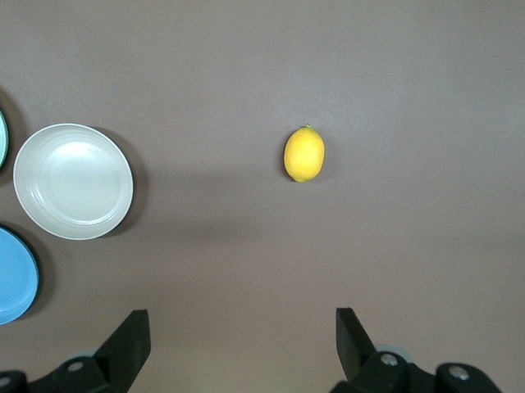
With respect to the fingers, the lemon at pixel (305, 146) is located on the right.
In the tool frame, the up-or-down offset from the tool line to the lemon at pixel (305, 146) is 3.9 inches up.
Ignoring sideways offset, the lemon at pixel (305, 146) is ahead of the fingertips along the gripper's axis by 13.3 inches.
